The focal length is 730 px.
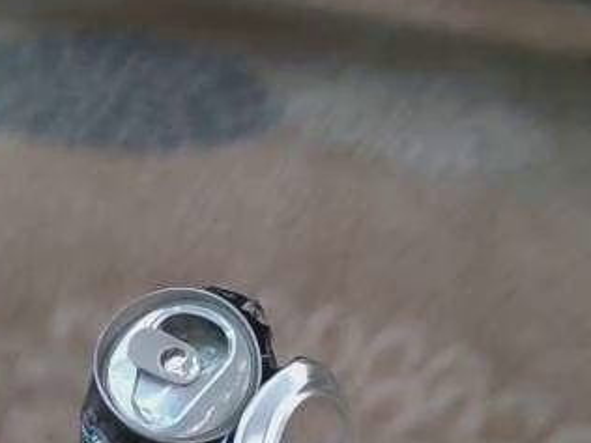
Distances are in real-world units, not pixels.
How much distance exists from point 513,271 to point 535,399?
161 millimetres

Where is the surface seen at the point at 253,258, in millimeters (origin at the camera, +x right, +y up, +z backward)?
(-33, -29, -558)

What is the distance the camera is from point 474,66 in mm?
1143

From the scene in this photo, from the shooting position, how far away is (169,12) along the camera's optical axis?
1143 mm

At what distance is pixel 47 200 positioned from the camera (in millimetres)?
581

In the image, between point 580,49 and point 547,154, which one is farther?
point 580,49

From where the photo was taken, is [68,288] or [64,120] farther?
[64,120]

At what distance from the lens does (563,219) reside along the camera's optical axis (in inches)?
28.44

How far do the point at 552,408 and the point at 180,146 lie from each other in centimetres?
41.5

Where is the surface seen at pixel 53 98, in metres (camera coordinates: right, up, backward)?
(-0.256, 0.130, -0.770)

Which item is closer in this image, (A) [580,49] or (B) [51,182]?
(B) [51,182]

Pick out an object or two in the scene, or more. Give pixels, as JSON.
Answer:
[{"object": "crushed can", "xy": [174, 385]}]

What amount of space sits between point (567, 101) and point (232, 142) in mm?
537

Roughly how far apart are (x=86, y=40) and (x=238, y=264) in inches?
21.28

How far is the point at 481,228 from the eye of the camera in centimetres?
67.2

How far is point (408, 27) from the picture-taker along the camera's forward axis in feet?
4.250

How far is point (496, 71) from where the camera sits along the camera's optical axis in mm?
1140

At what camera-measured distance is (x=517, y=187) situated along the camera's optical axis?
76.7cm
